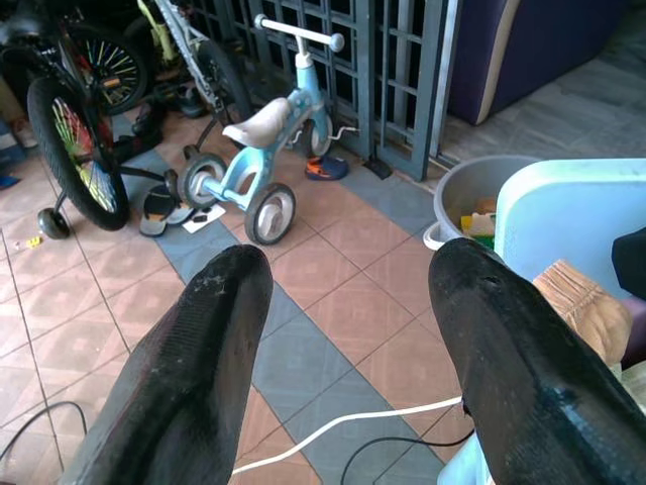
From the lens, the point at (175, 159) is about one hundred forty-six centimetres away.
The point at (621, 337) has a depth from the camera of twenty-five centimetres.
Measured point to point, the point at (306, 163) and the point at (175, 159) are forty-eight centimetres apart.
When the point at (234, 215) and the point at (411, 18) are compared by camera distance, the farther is the point at (234, 215).
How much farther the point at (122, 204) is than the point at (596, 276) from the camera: ninety-two centimetres.
